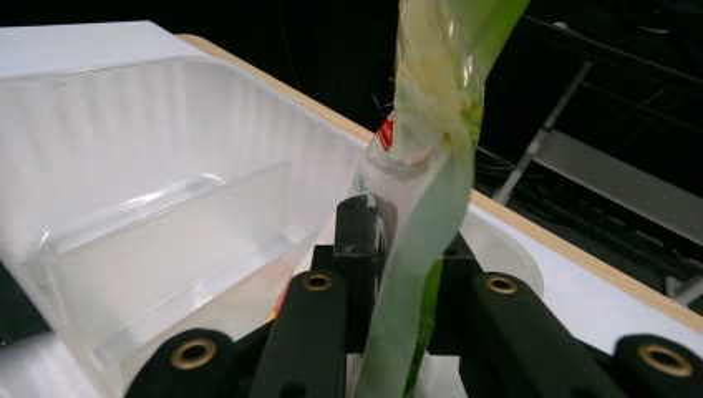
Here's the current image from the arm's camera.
the spot at pixel [219, 103] distance from viewpoint = 24.1 cm
container position in the image = [150, 166]
